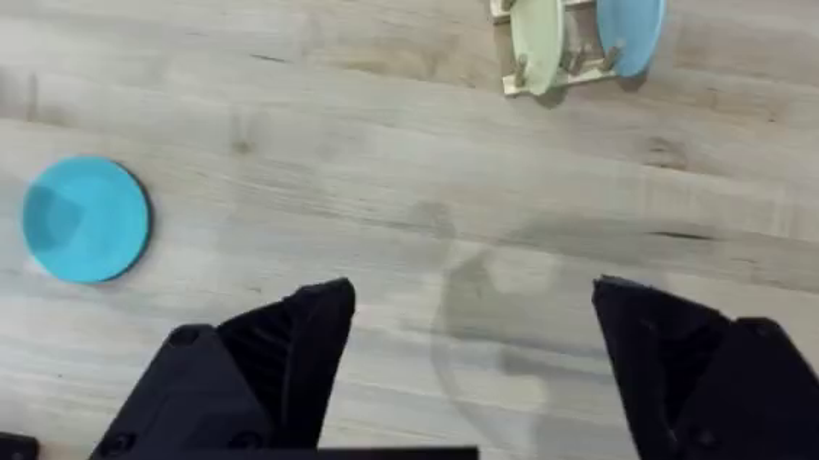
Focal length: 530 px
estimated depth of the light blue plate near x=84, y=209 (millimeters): 483
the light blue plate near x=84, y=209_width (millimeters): 116
